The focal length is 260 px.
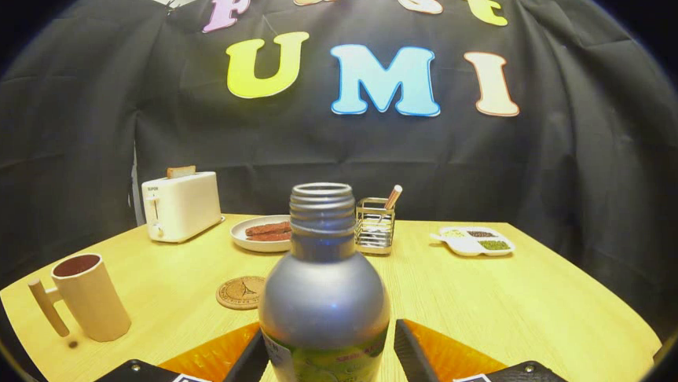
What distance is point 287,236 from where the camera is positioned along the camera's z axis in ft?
1.638

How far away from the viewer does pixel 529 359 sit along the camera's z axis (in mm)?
141

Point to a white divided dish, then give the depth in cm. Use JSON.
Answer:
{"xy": [476, 240], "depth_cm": 45.1}

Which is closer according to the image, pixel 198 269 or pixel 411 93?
pixel 198 269

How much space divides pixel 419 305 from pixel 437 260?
0.146m

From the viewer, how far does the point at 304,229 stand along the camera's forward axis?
0.096m

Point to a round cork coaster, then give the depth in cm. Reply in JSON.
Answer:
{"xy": [240, 292], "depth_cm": 30.8}

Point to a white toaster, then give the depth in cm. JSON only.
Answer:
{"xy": [181, 204], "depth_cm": 52.7}

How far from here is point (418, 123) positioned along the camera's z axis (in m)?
0.700

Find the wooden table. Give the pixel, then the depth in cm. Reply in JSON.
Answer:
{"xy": [517, 300], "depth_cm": 24.8}

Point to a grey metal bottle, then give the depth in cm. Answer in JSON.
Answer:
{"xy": [324, 316], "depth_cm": 8.4}

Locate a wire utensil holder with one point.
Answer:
[375,225]

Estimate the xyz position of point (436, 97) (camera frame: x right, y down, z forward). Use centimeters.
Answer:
(28.4, -32.8, 68.0)

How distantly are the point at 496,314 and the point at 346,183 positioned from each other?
59.2 centimetres

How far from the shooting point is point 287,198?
2.665 ft

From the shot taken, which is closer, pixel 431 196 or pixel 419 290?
pixel 419 290

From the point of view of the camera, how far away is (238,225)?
1.854 feet

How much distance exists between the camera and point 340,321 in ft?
0.275

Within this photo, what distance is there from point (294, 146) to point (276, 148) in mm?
60

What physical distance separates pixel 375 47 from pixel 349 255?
2.717 ft

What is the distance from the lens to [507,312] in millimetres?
228

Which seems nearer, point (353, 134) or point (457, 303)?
point (457, 303)

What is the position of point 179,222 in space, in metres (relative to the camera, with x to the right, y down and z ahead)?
(-0.377, 0.072, 0.521)
